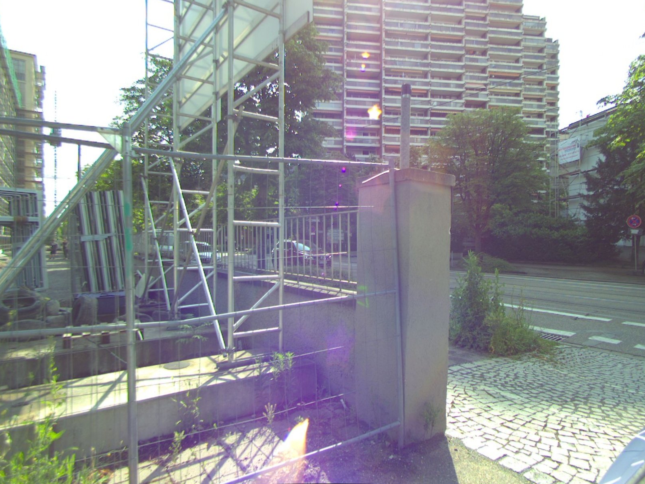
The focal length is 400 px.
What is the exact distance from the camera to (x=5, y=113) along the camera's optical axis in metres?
1.74

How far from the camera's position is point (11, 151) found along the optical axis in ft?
191

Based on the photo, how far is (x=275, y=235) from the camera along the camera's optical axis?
4.66 metres

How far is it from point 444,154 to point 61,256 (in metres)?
24.5

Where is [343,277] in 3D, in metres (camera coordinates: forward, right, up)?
(3.33, 0.18, -0.28)

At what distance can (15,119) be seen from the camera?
1.79m

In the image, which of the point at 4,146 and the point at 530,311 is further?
the point at 4,146

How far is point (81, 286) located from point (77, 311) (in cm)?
234

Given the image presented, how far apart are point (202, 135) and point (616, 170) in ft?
80.0

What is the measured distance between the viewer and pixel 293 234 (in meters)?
4.35

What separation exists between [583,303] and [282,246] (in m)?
8.93

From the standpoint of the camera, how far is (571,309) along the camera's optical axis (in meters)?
9.43

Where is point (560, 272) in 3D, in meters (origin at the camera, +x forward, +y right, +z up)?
(19.86, 11.89, -1.49)

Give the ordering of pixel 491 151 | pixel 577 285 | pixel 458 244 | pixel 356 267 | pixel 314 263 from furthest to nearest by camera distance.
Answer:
pixel 458 244, pixel 491 151, pixel 577 285, pixel 314 263, pixel 356 267

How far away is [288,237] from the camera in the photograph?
4505 millimetres

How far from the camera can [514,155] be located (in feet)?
87.7

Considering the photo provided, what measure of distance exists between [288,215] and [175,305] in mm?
3572

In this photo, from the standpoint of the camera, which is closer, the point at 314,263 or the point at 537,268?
the point at 314,263

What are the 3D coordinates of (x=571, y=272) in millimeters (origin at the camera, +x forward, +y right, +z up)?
(20236, 12667, -1474)

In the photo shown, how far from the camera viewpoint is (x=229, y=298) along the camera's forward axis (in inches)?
212

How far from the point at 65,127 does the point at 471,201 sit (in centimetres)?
2684

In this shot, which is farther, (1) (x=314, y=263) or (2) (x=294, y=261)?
(2) (x=294, y=261)

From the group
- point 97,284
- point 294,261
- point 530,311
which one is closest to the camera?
point 294,261
